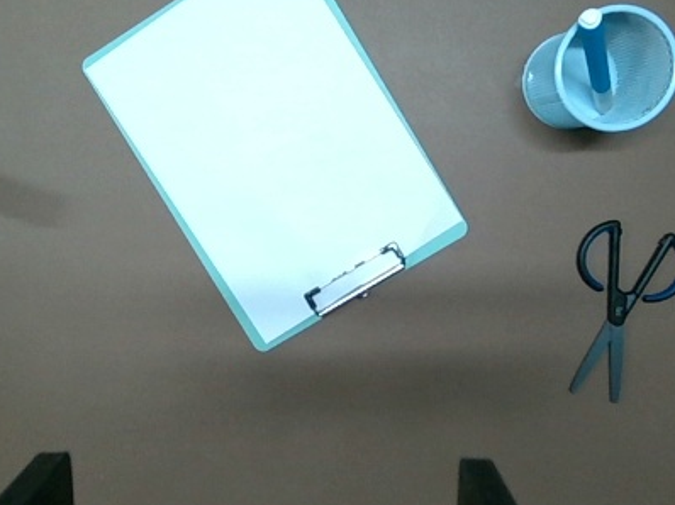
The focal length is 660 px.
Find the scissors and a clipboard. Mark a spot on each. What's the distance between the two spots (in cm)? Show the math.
Scissors: at (621, 300), depth: about 57.9 cm
Clipboard: at (255, 112), depth: about 58.2 cm
Offset in the image plane: about 36.5 cm
Depth offset = 58.2 - 57.9 = 0.3 cm
Straight-line distance = sqrt(offset in the image plane^2 + depth offset^2) = sqrt(36.5^2 + 0.3^2) = 36.5 cm
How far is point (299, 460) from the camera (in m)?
0.62
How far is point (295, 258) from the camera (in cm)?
59.3
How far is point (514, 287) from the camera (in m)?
0.59
